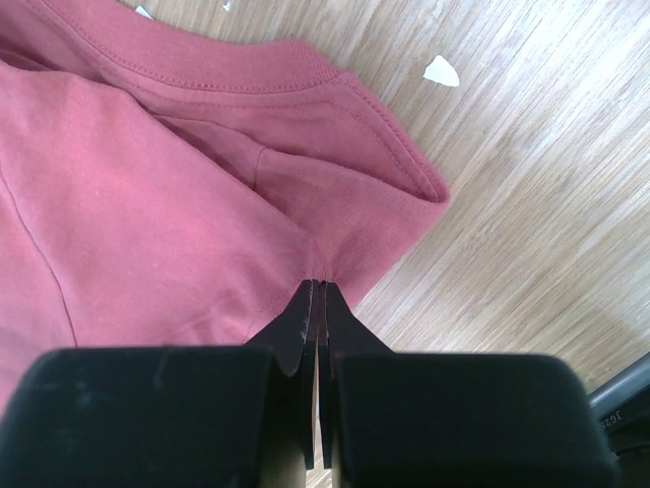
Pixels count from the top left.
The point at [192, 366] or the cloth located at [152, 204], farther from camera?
It would be the cloth located at [152, 204].

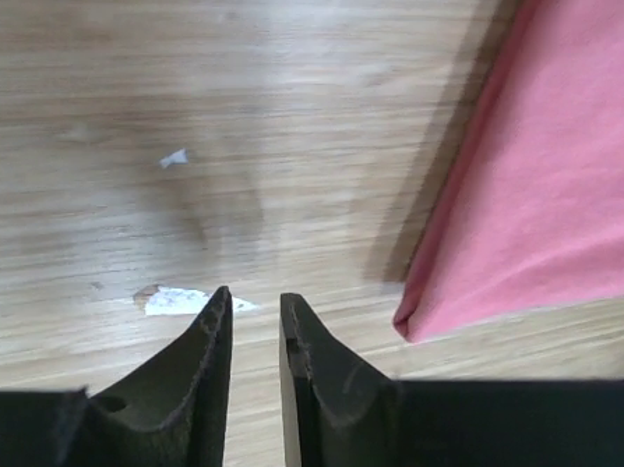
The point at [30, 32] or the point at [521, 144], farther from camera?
It would be the point at [521, 144].

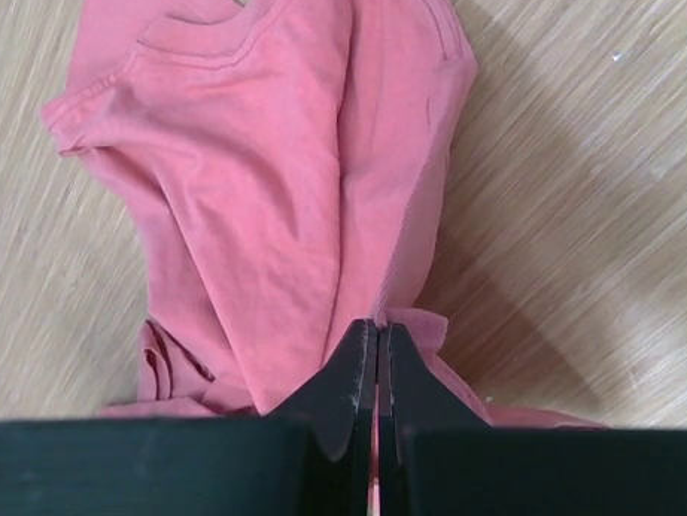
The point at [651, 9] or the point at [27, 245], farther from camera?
It would be the point at [27, 245].

